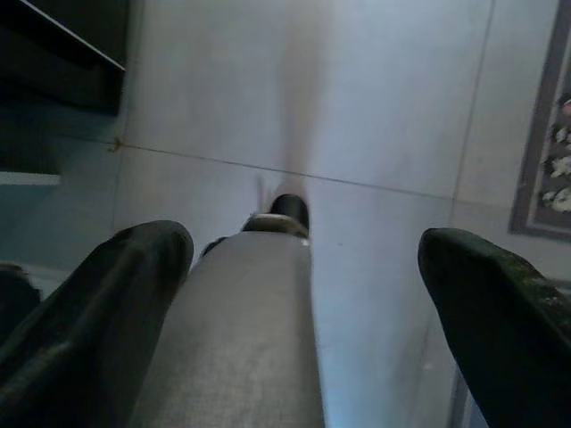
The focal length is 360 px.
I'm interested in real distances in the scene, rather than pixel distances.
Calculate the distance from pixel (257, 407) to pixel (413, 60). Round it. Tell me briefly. Approximately 61 cm.
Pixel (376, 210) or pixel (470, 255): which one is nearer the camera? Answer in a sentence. Pixel (470, 255) is closer.
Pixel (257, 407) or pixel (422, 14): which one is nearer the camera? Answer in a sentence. Pixel (257, 407) is the nearer one.
